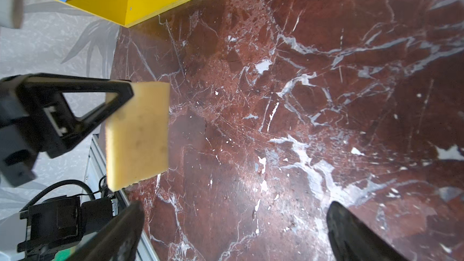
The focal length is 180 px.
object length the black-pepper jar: not in this picture
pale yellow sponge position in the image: (x=137, y=134)
